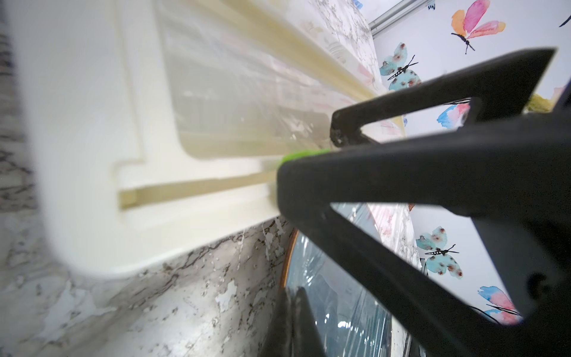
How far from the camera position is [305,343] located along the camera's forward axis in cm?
6.3

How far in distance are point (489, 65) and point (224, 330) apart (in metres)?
0.164

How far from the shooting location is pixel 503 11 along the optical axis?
1.617 feet

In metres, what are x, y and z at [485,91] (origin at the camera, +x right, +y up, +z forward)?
(0.061, 0.026, 0.062)

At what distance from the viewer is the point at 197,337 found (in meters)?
0.109

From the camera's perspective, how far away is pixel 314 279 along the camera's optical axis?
169mm

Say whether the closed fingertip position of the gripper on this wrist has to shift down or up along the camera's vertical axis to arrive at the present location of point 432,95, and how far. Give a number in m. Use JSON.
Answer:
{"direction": "up", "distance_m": 0.077}

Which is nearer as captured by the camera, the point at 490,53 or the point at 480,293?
the point at 490,53

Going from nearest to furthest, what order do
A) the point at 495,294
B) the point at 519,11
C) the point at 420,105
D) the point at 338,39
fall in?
the point at 420,105 → the point at 338,39 → the point at 519,11 → the point at 495,294

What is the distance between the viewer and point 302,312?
0.076 meters

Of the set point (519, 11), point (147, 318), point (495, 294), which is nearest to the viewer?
point (147, 318)

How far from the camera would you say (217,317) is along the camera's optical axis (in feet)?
0.390

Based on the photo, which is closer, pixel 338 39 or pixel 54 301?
pixel 54 301

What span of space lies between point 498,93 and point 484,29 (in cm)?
71.9

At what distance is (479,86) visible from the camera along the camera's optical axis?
0.202 feet

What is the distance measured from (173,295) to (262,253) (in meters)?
0.063

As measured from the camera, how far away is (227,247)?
130 mm

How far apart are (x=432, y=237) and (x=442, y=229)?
40 millimetres

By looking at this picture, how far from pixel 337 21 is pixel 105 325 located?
0.492 m

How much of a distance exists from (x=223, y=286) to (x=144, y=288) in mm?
43

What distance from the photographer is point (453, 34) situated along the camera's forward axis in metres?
0.542

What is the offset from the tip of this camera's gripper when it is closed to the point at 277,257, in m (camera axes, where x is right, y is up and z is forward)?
(-0.008, -0.008, 0.069)

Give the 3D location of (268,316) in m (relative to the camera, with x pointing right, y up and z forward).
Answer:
(-0.015, -0.092, 0.147)

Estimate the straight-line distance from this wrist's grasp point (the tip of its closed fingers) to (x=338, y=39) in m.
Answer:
0.421

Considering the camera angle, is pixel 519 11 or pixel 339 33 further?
pixel 519 11

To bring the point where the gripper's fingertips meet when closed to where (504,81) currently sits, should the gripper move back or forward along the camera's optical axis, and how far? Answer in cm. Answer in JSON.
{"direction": "back", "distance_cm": 3.6}

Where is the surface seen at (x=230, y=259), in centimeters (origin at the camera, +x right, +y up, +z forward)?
(-3.8, -4.8, 13.1)
